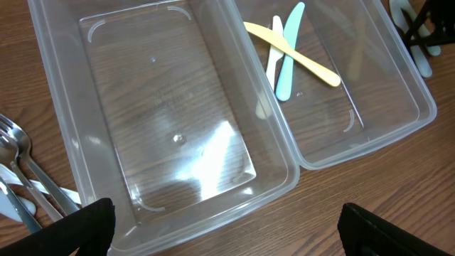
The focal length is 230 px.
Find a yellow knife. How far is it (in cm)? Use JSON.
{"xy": [266, 34], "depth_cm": 34.4}
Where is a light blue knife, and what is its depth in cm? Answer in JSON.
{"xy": [294, 20], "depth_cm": 36.6}
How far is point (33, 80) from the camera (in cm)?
29.2
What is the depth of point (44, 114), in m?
0.285
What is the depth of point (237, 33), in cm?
24.3
